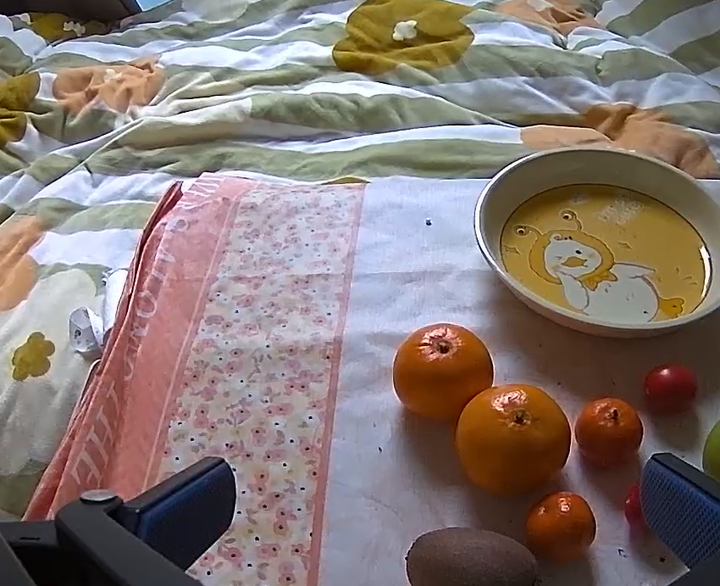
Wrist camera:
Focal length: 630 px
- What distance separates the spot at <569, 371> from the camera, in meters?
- 0.38 meters
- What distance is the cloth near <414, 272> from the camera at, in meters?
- 0.46 meters
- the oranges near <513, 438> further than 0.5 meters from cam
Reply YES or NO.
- NO
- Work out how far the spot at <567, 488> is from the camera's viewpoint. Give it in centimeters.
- 33 centimeters
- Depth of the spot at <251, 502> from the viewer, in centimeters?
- 35 centimeters
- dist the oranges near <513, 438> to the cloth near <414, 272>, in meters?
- 0.18 meters
